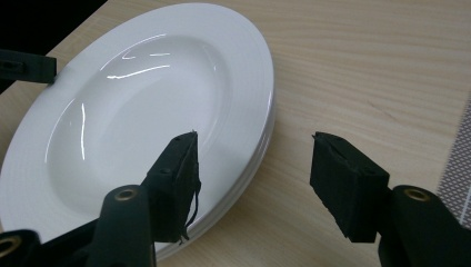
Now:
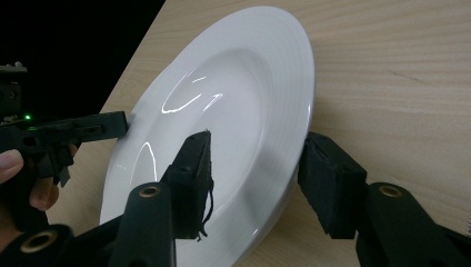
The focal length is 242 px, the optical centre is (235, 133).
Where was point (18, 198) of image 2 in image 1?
out of view
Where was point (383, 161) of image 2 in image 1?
hidden
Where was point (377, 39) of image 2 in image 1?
[361, 69]
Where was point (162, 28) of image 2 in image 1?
out of view
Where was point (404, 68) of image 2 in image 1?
[381, 102]
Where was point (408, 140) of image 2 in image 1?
hidden
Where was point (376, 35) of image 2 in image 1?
[361, 65]
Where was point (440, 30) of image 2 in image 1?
[415, 78]
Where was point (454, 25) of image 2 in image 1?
[427, 76]
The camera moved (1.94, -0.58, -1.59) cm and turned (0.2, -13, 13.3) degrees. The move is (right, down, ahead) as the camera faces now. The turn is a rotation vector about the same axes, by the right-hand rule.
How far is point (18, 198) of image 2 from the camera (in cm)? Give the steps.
Match in image 1: out of view, so can't triangulate
Depth ≈ 22.3 cm
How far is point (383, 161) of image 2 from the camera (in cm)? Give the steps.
Match in image 1: hidden, so can't triangulate
Depth ≈ 14.5 cm
